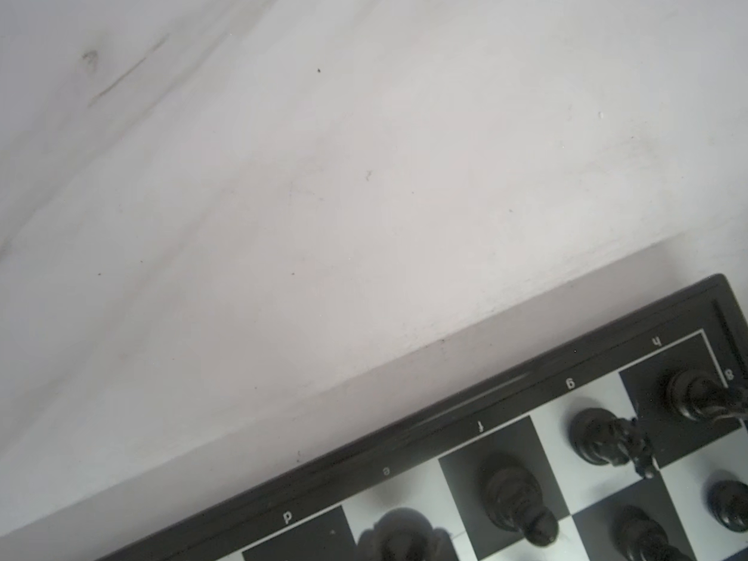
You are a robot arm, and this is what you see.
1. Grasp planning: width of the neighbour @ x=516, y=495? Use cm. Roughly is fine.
2 centimetres
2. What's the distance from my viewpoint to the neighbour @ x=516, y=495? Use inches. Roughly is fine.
5 inches
